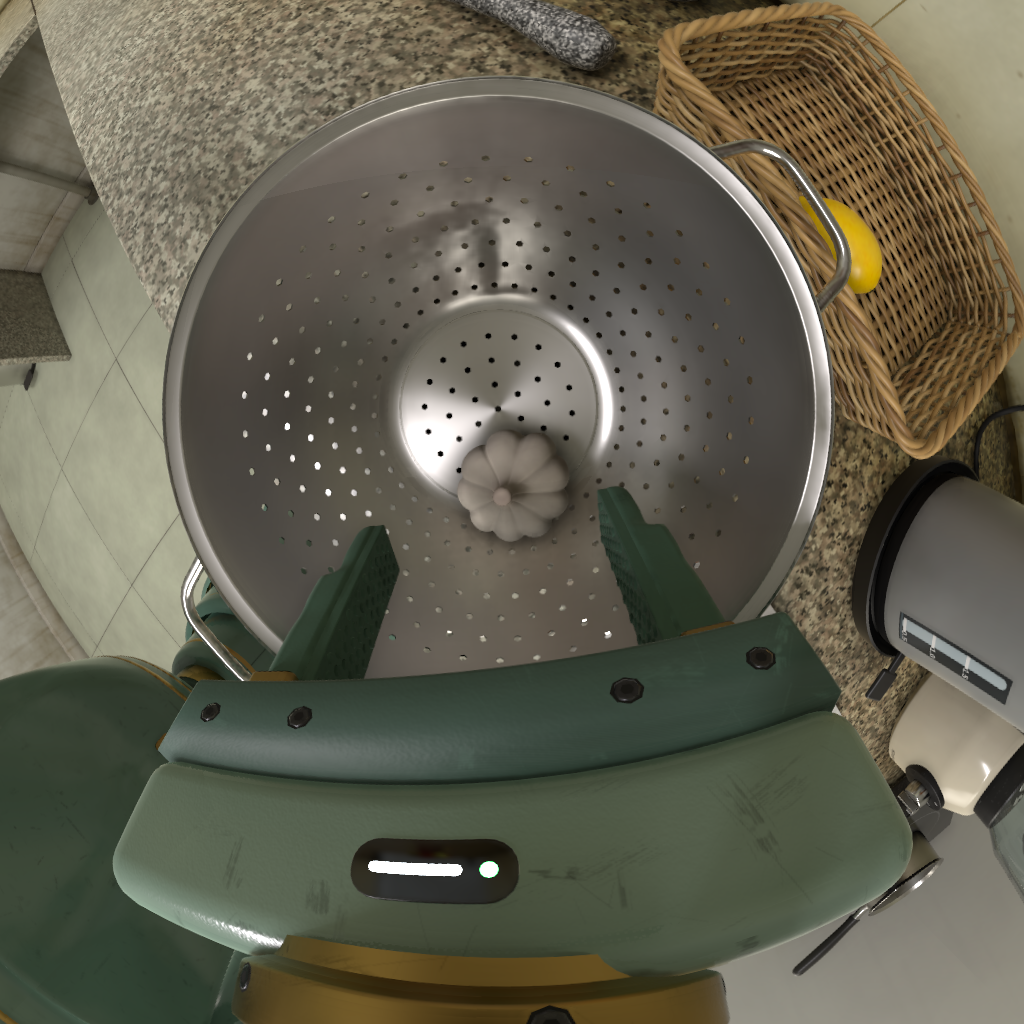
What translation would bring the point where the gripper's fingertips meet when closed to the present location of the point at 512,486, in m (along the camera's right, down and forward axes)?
(0.007, -0.018, 0.039)

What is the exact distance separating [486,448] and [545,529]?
0.05 metres

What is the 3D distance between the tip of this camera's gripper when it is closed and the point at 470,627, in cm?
7.2

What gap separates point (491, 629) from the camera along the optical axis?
0.20m

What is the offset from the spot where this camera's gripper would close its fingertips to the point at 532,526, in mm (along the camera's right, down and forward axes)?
(16, 0, 54)

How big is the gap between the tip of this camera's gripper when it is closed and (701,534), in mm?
95

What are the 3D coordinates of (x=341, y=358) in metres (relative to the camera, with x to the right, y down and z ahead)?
(-0.084, -0.075, 0.196)

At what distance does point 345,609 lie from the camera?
10.8cm

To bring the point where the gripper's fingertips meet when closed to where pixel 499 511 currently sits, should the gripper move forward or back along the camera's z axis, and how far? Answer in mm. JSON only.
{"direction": "forward", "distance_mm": 48}

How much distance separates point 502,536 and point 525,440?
4.8 cm

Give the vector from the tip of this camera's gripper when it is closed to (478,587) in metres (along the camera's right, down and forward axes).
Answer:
(-0.010, 0.031, 0.068)

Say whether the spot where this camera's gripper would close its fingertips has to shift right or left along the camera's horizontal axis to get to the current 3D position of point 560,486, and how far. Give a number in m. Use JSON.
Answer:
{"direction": "right", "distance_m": 0.029}

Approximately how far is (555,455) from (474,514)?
4.8 cm

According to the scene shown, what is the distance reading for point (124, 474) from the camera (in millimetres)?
1129

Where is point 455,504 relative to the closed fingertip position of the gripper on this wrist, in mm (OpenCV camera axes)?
(-24, -11, 87)

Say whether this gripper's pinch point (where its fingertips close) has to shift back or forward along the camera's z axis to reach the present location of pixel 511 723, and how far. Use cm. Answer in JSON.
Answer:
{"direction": "back", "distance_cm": 9.8}

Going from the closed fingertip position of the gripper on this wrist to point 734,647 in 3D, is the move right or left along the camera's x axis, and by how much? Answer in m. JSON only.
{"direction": "right", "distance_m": 0.040}

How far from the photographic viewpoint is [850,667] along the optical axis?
299mm

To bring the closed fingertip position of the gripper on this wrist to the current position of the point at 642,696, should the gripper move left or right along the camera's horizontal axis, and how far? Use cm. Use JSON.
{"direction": "right", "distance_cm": 2.4}

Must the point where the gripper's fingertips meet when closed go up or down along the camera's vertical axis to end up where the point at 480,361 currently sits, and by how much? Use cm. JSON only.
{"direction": "up", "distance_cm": 8.5}
